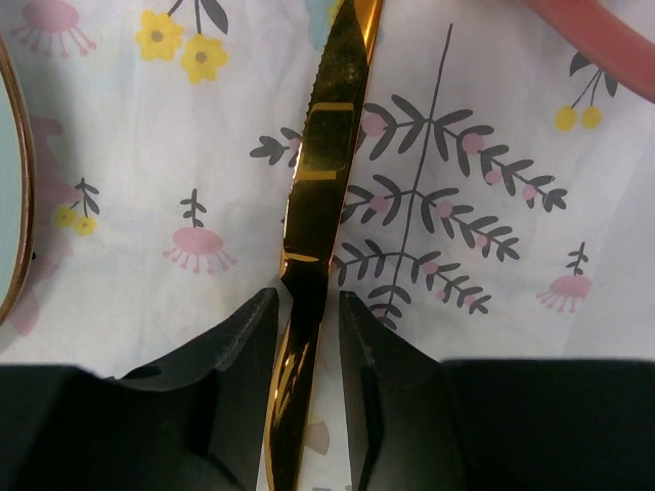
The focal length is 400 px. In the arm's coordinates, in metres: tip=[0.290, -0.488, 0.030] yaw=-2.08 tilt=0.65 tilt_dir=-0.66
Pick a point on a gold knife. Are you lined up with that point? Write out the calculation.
Gold knife: pixel (318, 184)
Spot straight below the gripper: (308, 297)
Gap right in the image ~ 0.003 m
Gap up in the image ~ 0.042 m
Image right, in the arm's axes = (cos(yaw), sin(yaw)) = (cos(-2.08), sin(-2.08)) = (-0.487, -0.873)
Image up, in the arm's axes = (-sin(yaw), cos(yaw)) = (0.873, -0.487)
Move = gap right * image right + gap up * image up = 0.003 * (-0.487, -0.873) + 0.042 * (0.873, -0.487) = (0.035, -0.023) m
Goal = tip + move = (0.290, -0.488) + (0.035, -0.023) = (0.325, -0.511) m
Distance to move = sqrt(0.035**2 + (-0.023)**2) = 0.042 m
Lined up (within 0.02 m)? 0.042 >= 0.02, so no
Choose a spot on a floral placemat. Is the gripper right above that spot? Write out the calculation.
Floral placemat: pixel (481, 165)
Spot straight below the gripper: (308, 297)
Gap right in the image ~ 0.060 m
Gap up in the image ~ 0.048 m
Image right, in the arm's axes = (cos(yaw), sin(yaw)) = (cos(-2.08), sin(-2.08)) = (-0.487, -0.873)
Image up, in the arm's axes = (-sin(yaw), cos(yaw)) = (0.873, -0.487)
Move = gap right * image right + gap up * image up = 0.060 * (-0.487, -0.873) + 0.048 * (0.873, -0.487) = (0.013, -0.076) m
Goal = tip + move = (0.290, -0.488) + (0.013, -0.076) = (0.303, -0.564) m
Distance to move = sqrt(0.013**2 + (-0.076)**2) = 0.077 m
Lined up (within 0.02 m)? 0.077 >= 0.02, so no
